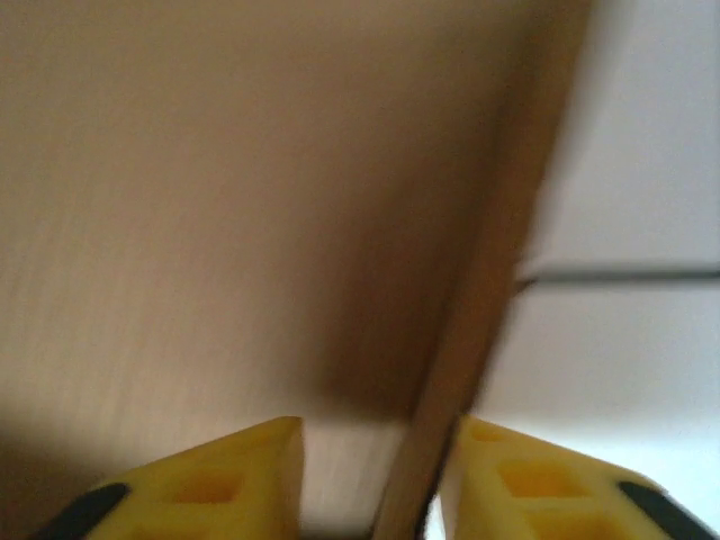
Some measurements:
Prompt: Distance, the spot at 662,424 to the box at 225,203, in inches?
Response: 4.9 in

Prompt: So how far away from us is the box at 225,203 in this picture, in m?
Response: 0.120 m

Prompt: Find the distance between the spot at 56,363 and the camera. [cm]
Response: 12.7 cm

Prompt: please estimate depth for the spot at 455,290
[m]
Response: 0.114 m

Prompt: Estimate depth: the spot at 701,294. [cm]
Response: 10.6 cm

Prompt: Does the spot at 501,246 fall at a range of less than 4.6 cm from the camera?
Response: No

